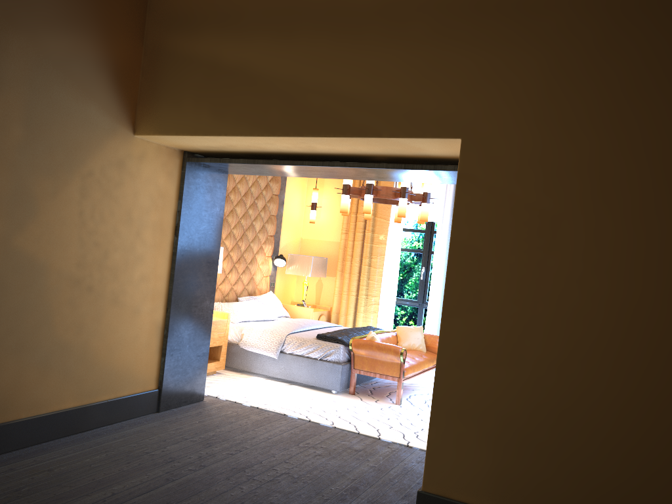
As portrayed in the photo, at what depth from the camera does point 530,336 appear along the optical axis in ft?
10.1

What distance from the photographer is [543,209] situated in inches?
121

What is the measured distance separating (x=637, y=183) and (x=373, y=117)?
1.50 m

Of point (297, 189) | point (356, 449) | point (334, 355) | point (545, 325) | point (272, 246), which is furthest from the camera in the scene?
point (297, 189)

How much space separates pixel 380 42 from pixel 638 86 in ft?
4.76

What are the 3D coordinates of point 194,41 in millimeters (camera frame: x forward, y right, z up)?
(4144, -1007, 1590)

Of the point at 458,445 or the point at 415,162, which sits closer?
the point at 458,445

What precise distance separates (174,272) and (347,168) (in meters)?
1.73

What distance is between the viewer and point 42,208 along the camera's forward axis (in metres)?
3.74

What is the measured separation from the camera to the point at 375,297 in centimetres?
847

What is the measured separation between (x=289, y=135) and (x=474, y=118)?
1.20m

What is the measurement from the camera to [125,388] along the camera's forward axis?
4553 mm

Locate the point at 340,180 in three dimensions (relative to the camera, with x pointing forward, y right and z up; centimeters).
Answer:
(896, 7, 128)

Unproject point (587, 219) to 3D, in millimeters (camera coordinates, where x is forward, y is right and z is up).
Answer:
(2977, 1288, 229)

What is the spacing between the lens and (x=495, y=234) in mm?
3178

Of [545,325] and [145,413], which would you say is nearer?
[545,325]

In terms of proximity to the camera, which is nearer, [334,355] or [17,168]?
[17,168]

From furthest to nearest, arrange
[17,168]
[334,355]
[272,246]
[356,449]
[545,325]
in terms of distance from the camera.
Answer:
1. [272,246]
2. [334,355]
3. [356,449]
4. [17,168]
5. [545,325]

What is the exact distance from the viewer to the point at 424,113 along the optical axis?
3.38 meters

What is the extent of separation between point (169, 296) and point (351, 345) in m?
2.14

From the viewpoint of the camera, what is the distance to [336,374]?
6137 millimetres

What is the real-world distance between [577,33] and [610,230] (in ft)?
3.44

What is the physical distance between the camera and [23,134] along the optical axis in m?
3.58
